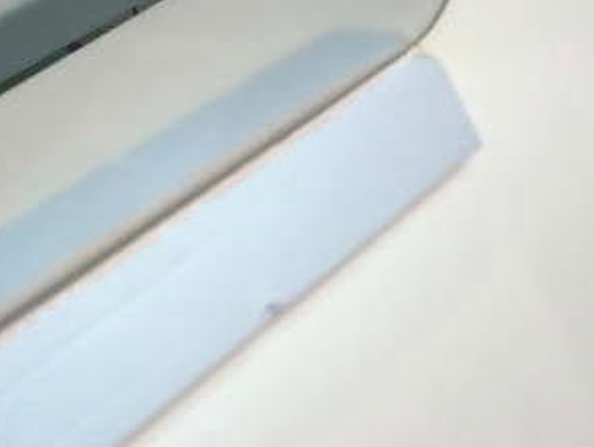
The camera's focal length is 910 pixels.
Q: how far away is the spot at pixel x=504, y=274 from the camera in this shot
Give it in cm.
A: 15.0cm
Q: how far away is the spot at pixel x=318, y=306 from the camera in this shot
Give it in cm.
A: 13.2cm
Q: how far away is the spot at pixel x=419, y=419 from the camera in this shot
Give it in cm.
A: 13.9cm
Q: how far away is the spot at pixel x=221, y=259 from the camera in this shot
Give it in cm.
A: 12.4cm
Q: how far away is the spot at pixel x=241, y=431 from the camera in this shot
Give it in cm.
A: 12.4cm
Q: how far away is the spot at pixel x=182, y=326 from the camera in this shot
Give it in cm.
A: 12.0cm
